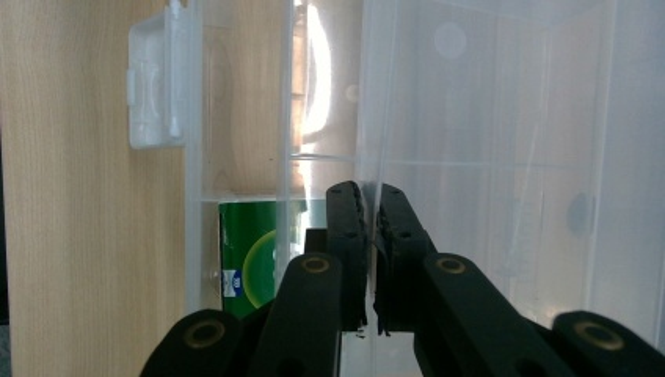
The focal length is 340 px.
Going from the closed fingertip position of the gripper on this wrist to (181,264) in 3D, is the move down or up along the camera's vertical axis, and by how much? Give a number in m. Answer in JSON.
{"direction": "down", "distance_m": 0.046}

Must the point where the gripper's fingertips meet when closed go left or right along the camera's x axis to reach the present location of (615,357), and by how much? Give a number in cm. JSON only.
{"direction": "right", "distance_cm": 3.4}

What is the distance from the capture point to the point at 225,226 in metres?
0.173

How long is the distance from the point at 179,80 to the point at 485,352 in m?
0.154

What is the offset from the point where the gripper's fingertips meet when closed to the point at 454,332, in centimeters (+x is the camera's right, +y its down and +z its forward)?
(1.2, 1.6, -5.6)

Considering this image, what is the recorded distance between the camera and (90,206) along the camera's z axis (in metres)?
0.225

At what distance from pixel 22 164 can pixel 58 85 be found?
0.178ft

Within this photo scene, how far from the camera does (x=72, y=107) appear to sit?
0.219 meters

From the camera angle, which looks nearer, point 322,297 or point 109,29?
point 322,297

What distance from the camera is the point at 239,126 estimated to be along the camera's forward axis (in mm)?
251

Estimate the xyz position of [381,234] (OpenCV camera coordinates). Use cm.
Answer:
(1.3, 1.2, 8.9)

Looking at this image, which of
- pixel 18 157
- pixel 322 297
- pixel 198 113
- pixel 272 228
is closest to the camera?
pixel 322 297

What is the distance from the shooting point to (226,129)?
0.248m

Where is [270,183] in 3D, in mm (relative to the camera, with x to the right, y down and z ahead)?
(-46, -5, 259)

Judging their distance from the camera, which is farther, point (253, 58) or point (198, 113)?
point (253, 58)

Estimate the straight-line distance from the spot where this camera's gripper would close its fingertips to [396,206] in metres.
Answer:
0.021

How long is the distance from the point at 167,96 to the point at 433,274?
0.449 ft

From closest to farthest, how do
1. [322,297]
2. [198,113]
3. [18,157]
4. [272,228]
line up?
[322,297] → [198,113] → [272,228] → [18,157]

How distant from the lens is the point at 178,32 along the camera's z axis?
0.153 meters

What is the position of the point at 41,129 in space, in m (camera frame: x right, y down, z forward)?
(-0.183, -0.038, 0.214)

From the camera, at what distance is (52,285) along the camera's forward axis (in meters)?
0.220

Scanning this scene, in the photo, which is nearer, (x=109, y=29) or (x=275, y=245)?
(x=275, y=245)

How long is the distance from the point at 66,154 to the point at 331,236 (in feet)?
0.730

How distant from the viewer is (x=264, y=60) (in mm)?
254

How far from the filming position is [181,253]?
0.803 ft

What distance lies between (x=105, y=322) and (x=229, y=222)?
0.140 meters

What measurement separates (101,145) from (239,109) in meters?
0.094
